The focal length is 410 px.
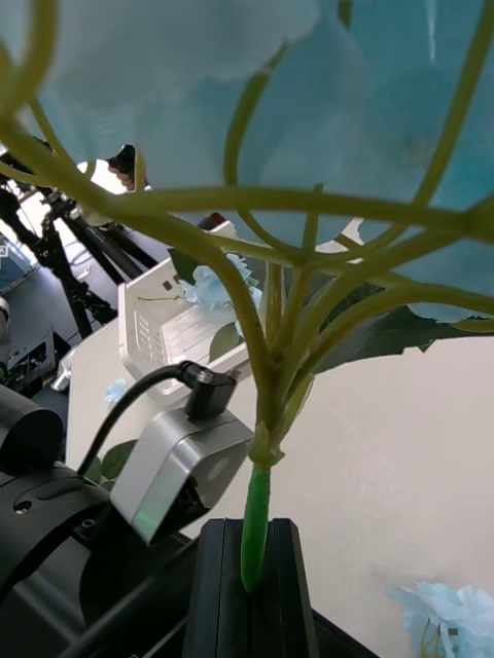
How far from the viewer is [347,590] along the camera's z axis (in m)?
0.37

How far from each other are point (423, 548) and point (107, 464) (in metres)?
0.46

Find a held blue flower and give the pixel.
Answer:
(257, 482)

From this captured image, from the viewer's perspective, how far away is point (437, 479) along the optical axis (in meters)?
0.40

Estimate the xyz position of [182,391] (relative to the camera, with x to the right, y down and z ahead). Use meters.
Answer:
(-0.092, 0.095, 0.630)

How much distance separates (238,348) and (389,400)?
0.781ft

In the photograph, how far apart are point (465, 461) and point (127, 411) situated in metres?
0.53

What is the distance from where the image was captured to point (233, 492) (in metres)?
0.50

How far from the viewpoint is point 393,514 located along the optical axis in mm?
399

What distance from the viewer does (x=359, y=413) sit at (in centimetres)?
49.4

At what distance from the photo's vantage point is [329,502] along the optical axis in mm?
437

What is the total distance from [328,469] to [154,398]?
0.986ft

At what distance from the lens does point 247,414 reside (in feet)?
1.90

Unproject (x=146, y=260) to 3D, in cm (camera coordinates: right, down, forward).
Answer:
(-33.8, -24.8, 143.9)

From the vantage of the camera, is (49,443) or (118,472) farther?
(118,472)

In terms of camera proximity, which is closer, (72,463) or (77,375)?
(72,463)

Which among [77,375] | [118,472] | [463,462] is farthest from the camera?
[77,375]

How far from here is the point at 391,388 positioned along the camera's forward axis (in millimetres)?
498
